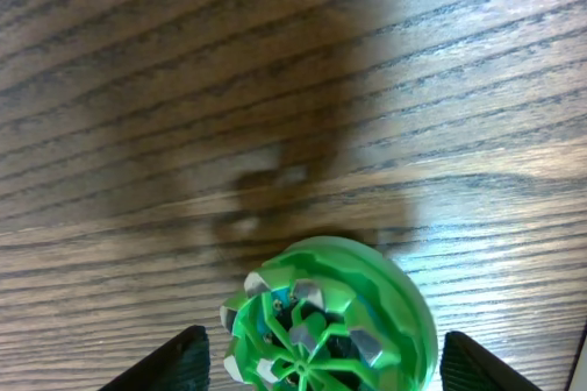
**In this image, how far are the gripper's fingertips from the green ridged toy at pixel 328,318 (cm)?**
1.1 cm.

